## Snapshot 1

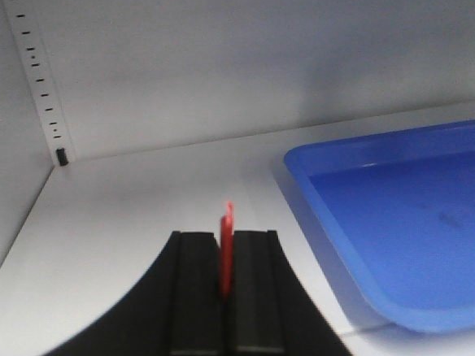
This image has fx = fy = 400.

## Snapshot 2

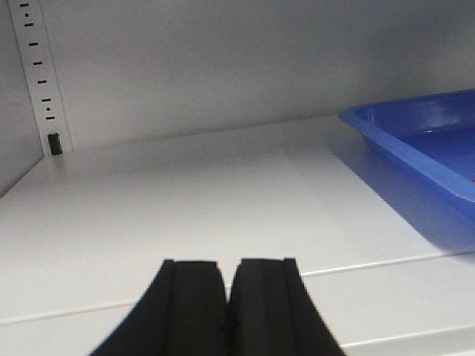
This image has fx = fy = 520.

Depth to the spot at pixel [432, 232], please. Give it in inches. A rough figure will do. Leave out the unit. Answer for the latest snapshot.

11

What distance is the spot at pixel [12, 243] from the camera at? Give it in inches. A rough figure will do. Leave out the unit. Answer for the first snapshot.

16

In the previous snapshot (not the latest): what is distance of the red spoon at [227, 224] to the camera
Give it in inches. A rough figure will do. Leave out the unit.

4

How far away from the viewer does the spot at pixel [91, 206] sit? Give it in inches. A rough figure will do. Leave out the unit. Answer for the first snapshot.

18

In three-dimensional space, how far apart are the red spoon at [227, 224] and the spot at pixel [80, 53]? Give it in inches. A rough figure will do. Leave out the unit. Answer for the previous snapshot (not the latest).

18

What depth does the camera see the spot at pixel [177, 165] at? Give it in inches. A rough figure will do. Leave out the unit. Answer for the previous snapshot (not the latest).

20

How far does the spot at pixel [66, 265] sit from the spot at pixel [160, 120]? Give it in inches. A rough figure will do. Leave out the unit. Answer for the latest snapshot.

12

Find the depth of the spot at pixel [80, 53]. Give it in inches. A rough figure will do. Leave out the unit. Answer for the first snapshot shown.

19

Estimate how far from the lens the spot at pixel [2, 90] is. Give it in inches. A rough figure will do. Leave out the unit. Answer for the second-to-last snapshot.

17

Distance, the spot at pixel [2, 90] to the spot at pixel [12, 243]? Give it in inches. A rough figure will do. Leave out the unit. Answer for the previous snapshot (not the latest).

6

